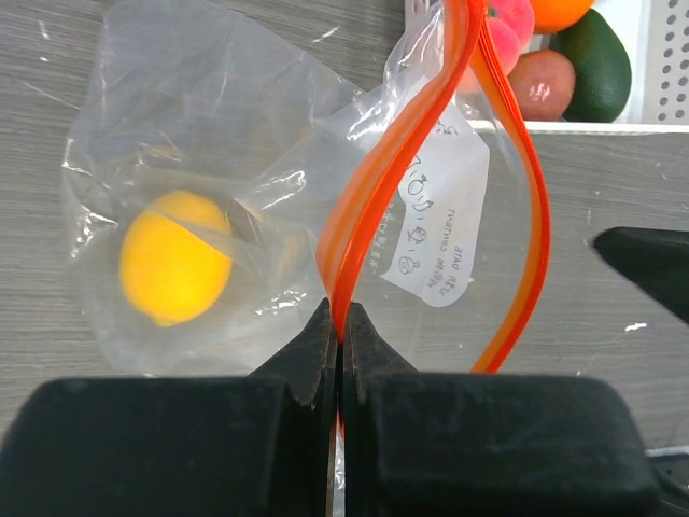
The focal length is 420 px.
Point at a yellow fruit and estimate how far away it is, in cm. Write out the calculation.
Location: (173, 275)
Edge pixels: (136, 217), (217, 298)
Span in the image = sqrt((217 - 136)^2 + (298 - 217)^2) = 115 px
True span ≈ 7.7 cm
Depth = focal length * true span / span in the image = 420 * 7.7 / 115 = 28.1 cm
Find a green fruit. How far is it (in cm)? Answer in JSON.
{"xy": [589, 43], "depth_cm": 33.3}
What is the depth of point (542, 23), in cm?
31.8
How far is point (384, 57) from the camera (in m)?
0.34
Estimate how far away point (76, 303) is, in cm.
29.3
